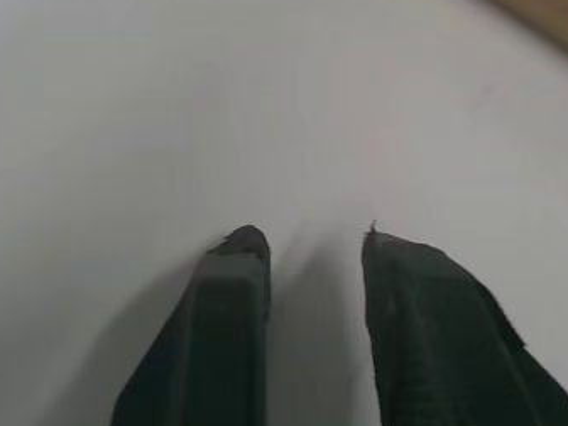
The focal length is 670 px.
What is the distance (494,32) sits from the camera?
143 millimetres

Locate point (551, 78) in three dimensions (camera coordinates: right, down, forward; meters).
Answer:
(0.057, -0.029, 0.144)

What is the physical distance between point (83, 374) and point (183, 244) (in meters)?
0.025

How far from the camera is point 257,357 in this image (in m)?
0.069

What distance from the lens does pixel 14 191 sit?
0.101 m

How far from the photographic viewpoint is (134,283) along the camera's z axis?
0.332ft

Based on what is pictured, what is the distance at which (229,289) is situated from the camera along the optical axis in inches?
3.07

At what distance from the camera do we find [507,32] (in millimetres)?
144

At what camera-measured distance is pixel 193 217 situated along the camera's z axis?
0.107 meters

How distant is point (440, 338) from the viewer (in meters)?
0.071

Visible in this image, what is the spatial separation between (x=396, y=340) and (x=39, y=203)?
5.8 centimetres

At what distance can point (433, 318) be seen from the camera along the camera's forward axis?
0.074 m

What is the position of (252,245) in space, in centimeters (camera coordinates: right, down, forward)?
(-0.5, 0.5, 9.9)

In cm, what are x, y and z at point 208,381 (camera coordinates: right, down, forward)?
(-0.8, 1.7, 6.7)
